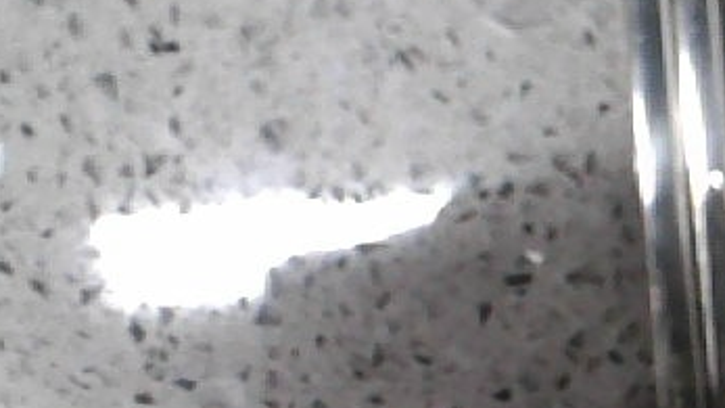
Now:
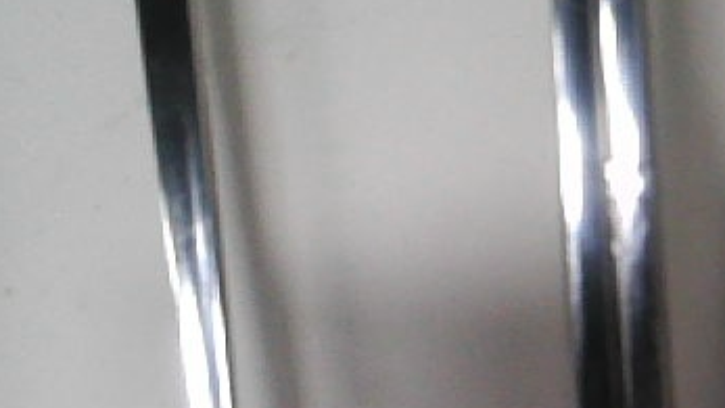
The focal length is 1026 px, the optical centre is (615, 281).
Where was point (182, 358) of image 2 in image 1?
out of view
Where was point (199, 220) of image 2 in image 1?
out of view
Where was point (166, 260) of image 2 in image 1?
out of view
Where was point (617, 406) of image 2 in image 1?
moved
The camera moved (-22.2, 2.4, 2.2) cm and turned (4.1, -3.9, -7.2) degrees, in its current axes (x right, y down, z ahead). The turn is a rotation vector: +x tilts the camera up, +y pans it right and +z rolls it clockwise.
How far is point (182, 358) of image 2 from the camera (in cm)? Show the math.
In image 1: out of view, so can't triangulate
Depth ≈ 13.8 cm
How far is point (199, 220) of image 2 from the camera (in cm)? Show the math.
In image 1: out of view, so can't triangulate
Depth ≈ 13.1 cm
